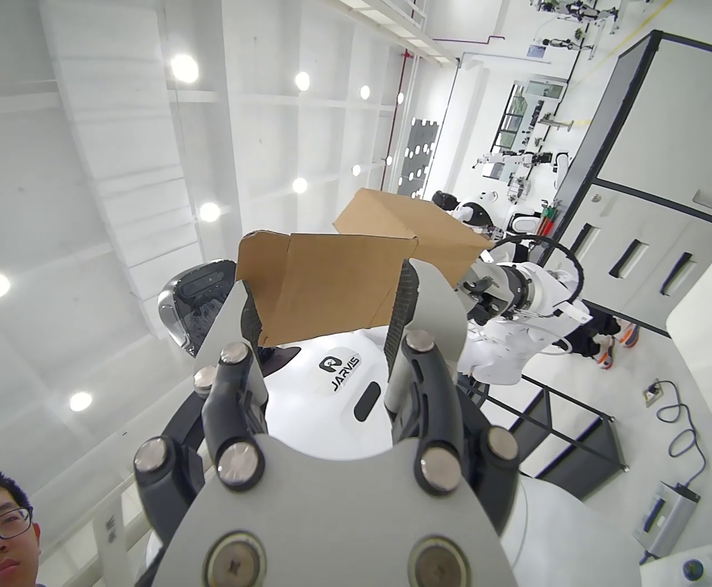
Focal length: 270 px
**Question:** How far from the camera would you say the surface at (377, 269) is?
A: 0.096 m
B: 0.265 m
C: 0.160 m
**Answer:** C: 0.160 m

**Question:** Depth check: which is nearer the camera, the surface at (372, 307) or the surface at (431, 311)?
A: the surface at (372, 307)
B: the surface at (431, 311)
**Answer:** B: the surface at (431, 311)

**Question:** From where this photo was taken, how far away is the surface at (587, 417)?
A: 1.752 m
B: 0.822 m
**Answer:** A: 1.752 m

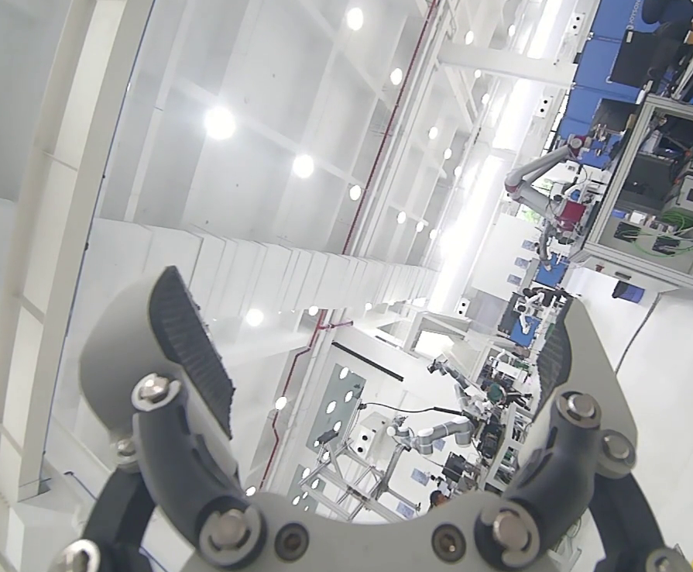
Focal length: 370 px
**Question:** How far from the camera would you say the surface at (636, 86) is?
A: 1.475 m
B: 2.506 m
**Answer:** B: 2.506 m

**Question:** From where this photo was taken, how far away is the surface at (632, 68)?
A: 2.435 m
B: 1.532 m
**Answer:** A: 2.435 m

